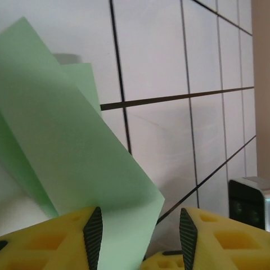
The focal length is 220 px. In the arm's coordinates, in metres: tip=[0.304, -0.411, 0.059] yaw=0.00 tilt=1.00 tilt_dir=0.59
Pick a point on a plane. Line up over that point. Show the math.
Plane: at (55, 141)
Where the gripper would land: (119, 211)
Error right in the image ~ -0.024 m
Error up in the image ~ 0.032 m
Image right, in the arm's axes = (cos(yaw), sin(yaw)) = (cos(0.00), sin(0.00)) = (1.000, 0.000)
Image up, in the arm's axes = (-sin(yaw), cos(yaw)) = (0.000, 1.000)
Move = error right * image right + error up * image up = -0.024 * (1.000, 0.000) + 0.032 * (0.000, 1.000) = (-0.024, 0.032) m
Target = tip + move = (0.304, -0.411) + (-0.024, 0.032) = (0.280, -0.379) m
Distance to move = sqrt((-0.024)**2 + 0.032**2) = 0.040 m
Lined up before the move (within 0.02 m)? 0.040 >= 0.02, so no
